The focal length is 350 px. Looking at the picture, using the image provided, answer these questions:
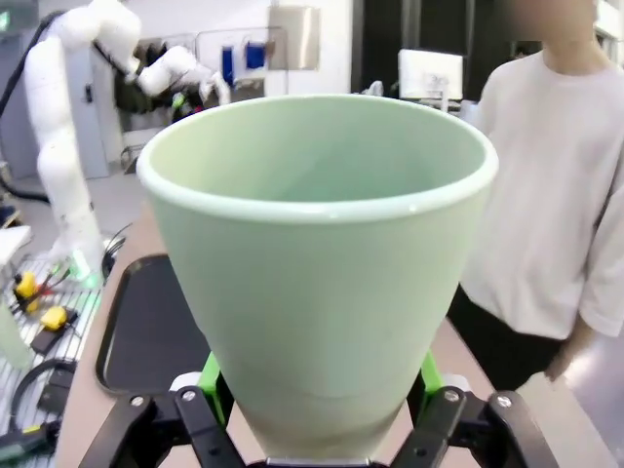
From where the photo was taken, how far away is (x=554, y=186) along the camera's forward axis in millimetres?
488

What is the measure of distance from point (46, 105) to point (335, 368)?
0.882m

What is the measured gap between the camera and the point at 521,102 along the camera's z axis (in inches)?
21.49

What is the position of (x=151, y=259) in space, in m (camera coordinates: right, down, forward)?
(-0.330, 0.031, 0.665)

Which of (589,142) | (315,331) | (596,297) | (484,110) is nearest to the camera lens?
(315,331)

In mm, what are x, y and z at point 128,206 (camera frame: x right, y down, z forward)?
(-1700, -350, 2904)

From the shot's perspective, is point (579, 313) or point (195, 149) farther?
point (579, 313)

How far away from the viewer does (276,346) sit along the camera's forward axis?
67 mm

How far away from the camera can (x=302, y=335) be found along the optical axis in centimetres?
6.3

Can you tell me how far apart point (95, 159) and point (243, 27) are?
2266 millimetres

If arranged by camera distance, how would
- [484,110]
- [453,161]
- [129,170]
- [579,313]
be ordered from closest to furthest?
[453,161] < [579,313] < [484,110] < [129,170]

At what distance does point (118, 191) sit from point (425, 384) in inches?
147.01

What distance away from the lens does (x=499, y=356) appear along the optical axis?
0.664 meters

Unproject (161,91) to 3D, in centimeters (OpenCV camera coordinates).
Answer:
(-48.1, -48.2, 96.5)

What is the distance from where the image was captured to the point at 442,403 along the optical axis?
0.090 meters

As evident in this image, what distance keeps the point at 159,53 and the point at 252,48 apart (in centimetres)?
105.4

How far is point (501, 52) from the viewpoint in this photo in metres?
4.054

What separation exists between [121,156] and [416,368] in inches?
178.33

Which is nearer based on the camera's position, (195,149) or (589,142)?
(195,149)

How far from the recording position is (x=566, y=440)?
107.5 cm

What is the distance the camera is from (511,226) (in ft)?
1.874

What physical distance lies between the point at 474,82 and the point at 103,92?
4.747 meters

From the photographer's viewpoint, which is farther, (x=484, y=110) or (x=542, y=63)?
(x=484, y=110)
